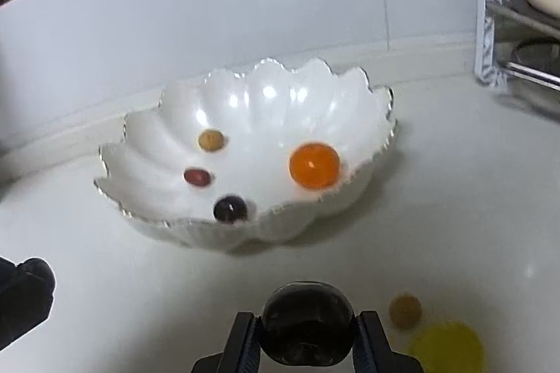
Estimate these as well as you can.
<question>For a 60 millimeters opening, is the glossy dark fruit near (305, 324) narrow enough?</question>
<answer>yes</answer>
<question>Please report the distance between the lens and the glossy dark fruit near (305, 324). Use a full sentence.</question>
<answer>Relative to the camera, the glossy dark fruit near (305, 324) sits at a depth of 11.1 centimeters.</answer>
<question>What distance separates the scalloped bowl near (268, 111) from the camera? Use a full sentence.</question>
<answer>The scalloped bowl near (268, 111) appears at a camera distance of 46.1 centimeters.</answer>
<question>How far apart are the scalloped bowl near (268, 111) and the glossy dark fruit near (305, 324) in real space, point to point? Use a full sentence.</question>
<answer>The straight-line distance between the scalloped bowl near (268, 111) and the glossy dark fruit near (305, 324) is 38.4 centimeters.</answer>
